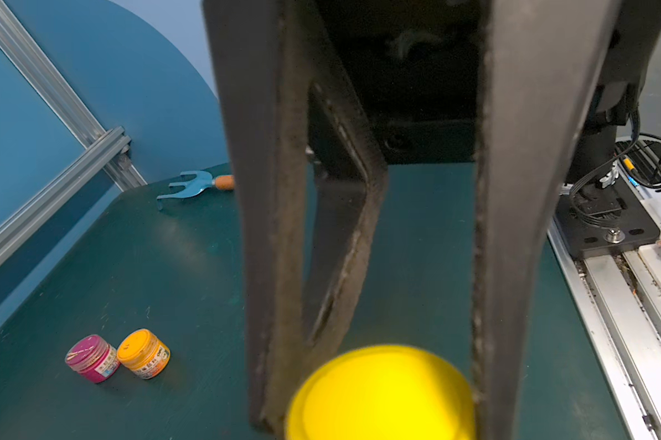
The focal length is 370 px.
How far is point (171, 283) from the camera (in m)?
0.445
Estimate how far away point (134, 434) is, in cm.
31.0
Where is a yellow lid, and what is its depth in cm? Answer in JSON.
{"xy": [376, 408], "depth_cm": 6.9}
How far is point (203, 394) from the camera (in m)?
0.320
